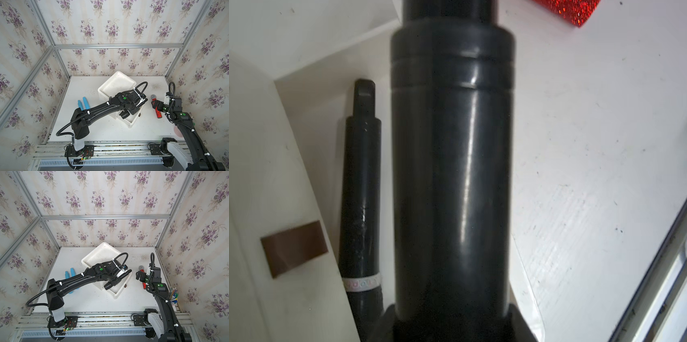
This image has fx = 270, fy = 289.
Along the camera's viewing axis, the black microphone at 451,177 is 62 millimetres out.
The spot at pixel 601,25 sits 283 millimetres from the camera.
The distance from the camera to the spot at pixel 341,177 comes out to 273 millimetres.
From the lens, the spot at pixel 278,237 is about 138 millimetres away.
